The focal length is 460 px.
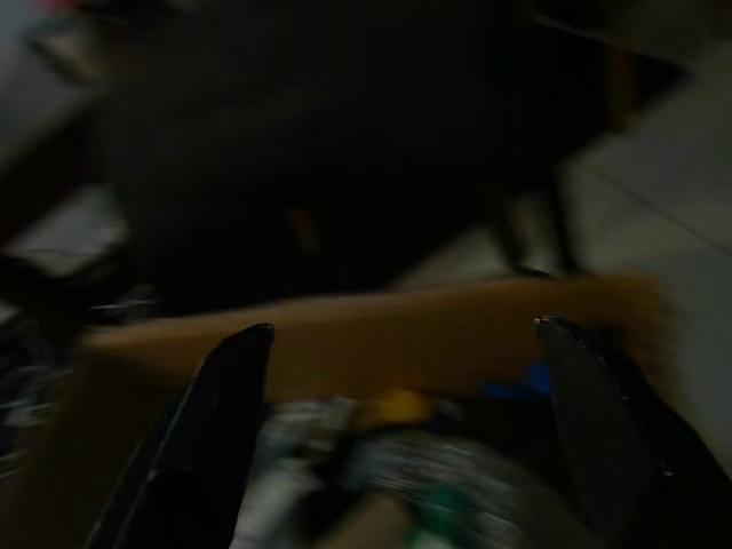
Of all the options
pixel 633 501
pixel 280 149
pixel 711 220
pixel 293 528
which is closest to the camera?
pixel 633 501

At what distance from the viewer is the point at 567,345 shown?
3.70 inches

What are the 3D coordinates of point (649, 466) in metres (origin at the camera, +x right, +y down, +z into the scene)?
(0.040, 0.027, 0.066)

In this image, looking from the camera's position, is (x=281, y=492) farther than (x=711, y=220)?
No

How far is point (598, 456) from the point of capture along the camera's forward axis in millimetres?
80

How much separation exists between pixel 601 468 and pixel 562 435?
1.5 centimetres

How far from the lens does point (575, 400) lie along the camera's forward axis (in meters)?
0.09

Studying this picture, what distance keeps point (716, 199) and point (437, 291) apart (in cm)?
86.1

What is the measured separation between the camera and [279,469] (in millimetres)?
326

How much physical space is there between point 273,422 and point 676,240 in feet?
2.66

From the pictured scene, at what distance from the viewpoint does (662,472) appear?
0.211 feet

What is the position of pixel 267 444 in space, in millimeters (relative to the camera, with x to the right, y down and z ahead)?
(-74, 127, 354)

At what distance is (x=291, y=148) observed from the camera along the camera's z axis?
1.218 feet

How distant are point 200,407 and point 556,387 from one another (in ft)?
0.24

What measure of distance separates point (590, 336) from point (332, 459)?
26.2cm

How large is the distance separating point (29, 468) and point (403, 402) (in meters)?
0.32

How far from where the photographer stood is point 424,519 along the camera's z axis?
9.57 inches

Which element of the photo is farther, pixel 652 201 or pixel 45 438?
pixel 652 201

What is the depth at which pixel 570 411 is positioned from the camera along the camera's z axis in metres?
0.09

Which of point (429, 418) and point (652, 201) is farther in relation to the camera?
point (652, 201)

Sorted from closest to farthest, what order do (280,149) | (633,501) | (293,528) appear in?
1. (633,501)
2. (293,528)
3. (280,149)

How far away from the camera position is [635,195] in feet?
3.04

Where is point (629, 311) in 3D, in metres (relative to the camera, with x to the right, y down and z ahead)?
(0.128, 0.017, 0.224)
